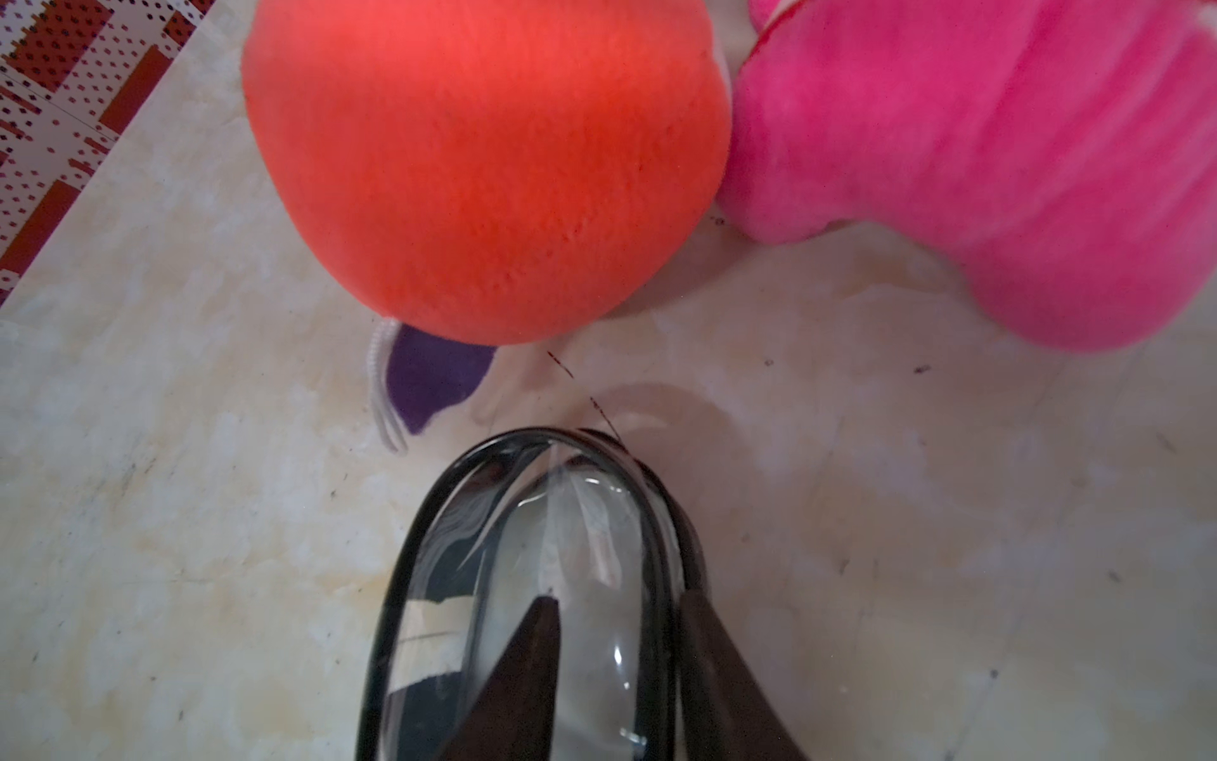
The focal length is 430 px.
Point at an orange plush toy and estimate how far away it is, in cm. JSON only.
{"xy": [492, 146], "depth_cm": 7.3}
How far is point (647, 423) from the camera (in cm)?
13.8
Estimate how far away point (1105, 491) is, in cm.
10.5
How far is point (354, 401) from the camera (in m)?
0.172
